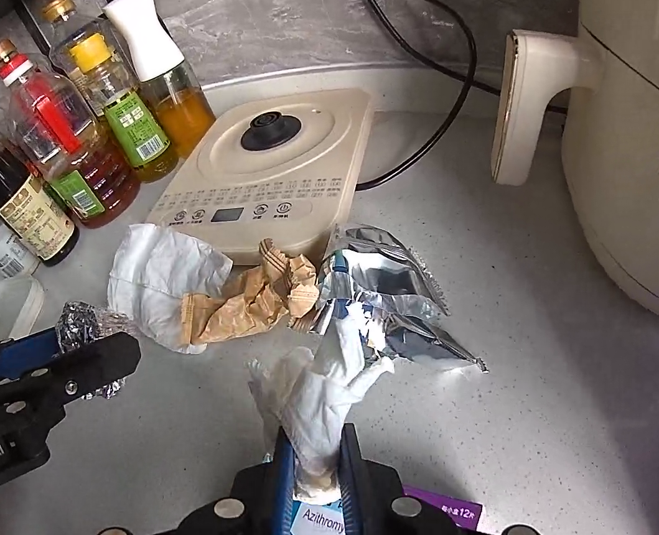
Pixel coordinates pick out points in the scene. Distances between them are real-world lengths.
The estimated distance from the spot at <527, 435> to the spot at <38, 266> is 493 mm.
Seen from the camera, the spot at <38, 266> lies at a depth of 357 mm.
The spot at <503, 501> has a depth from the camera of 140 mm.
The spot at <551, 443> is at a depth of 151 mm.
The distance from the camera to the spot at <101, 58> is 280 mm.
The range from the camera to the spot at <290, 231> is 238 mm.
